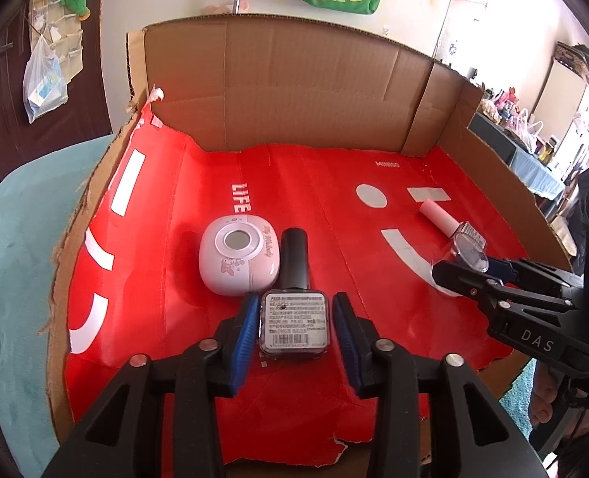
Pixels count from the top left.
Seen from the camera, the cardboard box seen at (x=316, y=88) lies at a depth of 7.6 inches.
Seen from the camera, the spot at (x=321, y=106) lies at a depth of 8.3 inches.
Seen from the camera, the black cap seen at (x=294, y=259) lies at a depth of 5.2 inches.
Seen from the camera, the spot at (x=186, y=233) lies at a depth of 5.6 inches.
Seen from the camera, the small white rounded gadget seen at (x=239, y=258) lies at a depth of 4.8 inches.
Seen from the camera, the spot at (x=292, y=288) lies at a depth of 4.8 inches.
